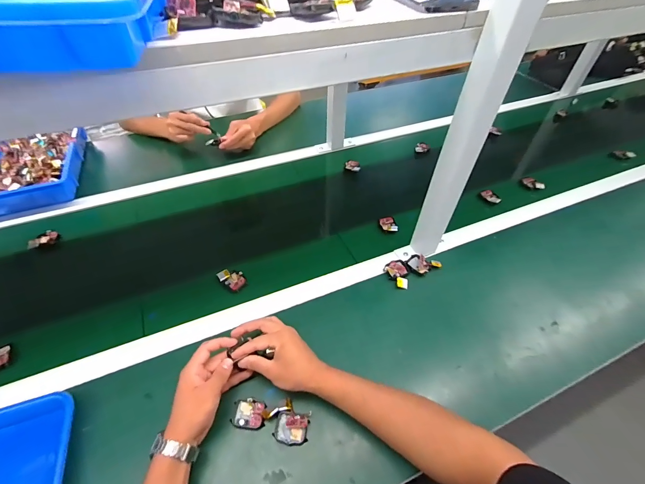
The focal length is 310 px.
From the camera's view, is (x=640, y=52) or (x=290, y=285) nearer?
(x=290, y=285)

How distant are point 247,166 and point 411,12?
0.612 metres

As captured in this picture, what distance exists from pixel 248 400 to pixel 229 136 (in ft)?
2.118

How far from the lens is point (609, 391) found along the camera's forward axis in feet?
3.613

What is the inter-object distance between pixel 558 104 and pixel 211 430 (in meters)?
1.432

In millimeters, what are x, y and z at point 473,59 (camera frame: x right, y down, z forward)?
(191, -231, 392)

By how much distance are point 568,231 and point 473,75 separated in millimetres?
407

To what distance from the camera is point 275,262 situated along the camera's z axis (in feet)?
2.089

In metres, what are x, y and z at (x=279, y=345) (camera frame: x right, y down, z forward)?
(-0.060, 0.144, 0.432)

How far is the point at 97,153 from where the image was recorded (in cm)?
89.8

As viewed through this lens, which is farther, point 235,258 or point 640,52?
point 640,52

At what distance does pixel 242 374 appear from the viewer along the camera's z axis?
46.4 centimetres

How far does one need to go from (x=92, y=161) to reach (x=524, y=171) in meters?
1.475

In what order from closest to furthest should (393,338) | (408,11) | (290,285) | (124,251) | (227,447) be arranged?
(408,11) < (227,447) < (393,338) < (290,285) < (124,251)

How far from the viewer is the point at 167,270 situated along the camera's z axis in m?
0.772

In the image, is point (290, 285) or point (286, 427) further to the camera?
point (290, 285)

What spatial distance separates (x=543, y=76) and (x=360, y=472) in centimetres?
137.6

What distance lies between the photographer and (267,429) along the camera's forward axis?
43.2 cm

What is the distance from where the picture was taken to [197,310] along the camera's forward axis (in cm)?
58.5

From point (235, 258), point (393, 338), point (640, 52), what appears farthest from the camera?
point (640, 52)

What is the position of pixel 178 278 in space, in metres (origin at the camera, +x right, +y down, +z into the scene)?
(-0.364, 0.091, 0.781)

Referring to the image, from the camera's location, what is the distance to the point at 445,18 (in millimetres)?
354

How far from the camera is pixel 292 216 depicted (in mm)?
853
